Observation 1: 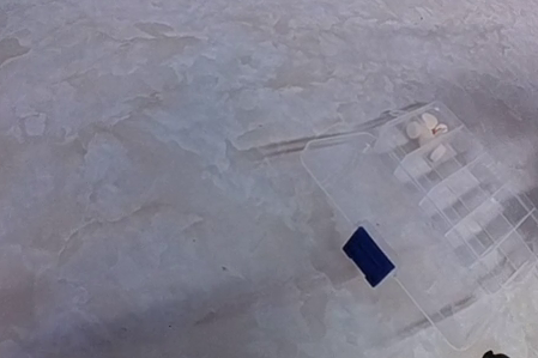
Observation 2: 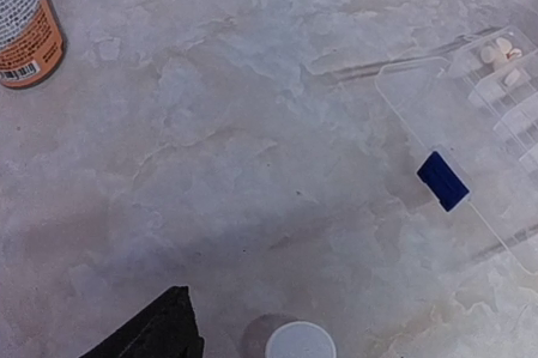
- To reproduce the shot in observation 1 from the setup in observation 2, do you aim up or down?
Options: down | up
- up
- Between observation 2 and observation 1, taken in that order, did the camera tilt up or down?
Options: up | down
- up
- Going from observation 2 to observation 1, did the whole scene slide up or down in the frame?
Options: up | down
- down
